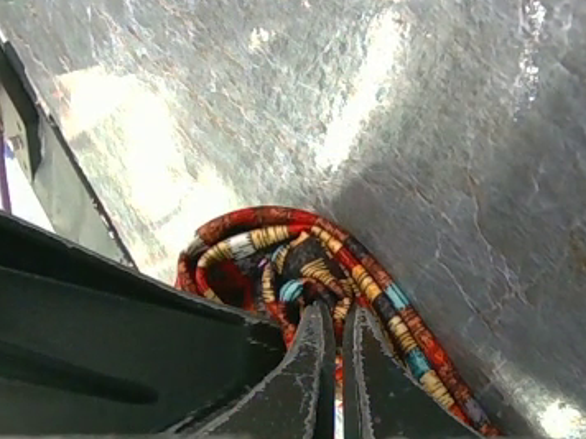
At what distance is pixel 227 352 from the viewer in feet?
0.471

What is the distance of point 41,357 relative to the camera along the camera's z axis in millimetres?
122

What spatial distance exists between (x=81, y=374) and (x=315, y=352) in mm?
47

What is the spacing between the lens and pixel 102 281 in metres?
0.137

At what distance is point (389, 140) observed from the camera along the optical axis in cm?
12.7

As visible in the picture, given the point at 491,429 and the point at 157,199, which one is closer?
the point at 491,429

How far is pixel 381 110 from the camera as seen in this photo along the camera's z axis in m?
0.126

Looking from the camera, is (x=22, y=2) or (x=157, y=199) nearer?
(x=157, y=199)

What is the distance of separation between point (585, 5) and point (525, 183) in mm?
30

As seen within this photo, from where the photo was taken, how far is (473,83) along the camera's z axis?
0.103 metres

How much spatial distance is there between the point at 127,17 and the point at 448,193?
146mm

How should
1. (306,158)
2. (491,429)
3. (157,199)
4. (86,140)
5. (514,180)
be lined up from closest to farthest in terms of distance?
(514,180) < (491,429) < (306,158) < (157,199) < (86,140)

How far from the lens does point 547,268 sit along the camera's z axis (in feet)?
0.340

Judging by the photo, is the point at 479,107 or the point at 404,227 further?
the point at 404,227

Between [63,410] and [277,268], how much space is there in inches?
2.29

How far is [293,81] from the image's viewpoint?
0.149 m

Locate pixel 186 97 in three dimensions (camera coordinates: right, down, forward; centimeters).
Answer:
(-3.2, -3.7, 20.2)

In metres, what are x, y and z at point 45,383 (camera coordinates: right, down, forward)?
(-0.047, 0.031, 0.125)

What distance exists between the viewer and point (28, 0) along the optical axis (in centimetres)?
31.8

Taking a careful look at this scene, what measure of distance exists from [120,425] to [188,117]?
0.352ft

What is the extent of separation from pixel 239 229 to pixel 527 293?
81mm

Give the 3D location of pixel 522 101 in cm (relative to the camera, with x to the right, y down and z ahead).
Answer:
(3.5, -1.8, 9.6)

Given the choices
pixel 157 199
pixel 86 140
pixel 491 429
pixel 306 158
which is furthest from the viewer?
pixel 86 140
